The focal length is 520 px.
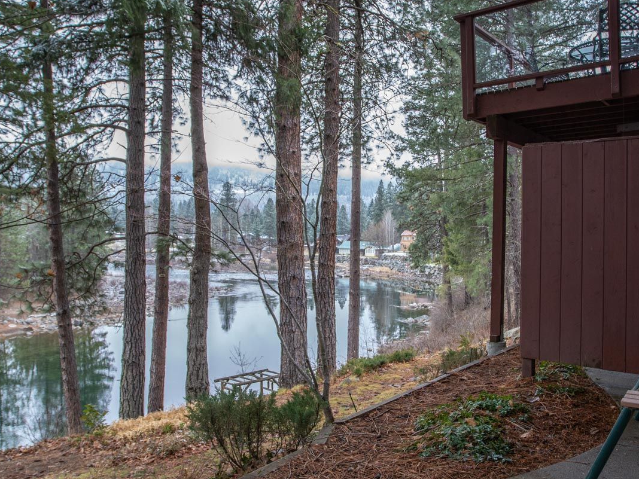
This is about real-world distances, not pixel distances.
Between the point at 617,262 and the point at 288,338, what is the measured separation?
14.3 ft

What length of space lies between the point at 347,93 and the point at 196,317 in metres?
4.40

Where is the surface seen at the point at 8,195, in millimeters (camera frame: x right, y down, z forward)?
(-3972, -567, 6888)

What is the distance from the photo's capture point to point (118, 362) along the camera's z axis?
1917 cm

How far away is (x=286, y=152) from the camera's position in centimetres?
738

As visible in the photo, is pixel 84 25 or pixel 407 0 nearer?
pixel 84 25

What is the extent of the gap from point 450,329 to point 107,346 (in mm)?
12798

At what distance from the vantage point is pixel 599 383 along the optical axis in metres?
4.02

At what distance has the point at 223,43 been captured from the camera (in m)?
7.97

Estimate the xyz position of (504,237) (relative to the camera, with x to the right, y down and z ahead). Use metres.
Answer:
(1.66, -0.02, 4.56)

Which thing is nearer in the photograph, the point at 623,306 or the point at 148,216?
the point at 623,306

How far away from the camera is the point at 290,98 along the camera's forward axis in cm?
625

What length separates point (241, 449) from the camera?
3.19 metres

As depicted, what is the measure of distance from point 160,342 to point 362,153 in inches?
228

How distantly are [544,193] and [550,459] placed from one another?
1.89m

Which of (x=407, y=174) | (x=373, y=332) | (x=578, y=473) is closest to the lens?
(x=578, y=473)

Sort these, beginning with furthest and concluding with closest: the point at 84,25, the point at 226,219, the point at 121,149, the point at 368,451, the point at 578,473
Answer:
the point at 121,149, the point at 84,25, the point at 226,219, the point at 368,451, the point at 578,473

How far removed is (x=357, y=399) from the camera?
5.15m

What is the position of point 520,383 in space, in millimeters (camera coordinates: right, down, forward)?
(1558, 1115, 3937)

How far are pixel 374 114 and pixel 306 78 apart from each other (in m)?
1.18

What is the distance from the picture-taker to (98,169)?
8613 mm

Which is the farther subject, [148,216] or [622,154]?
[148,216]

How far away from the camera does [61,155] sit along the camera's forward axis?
772 cm
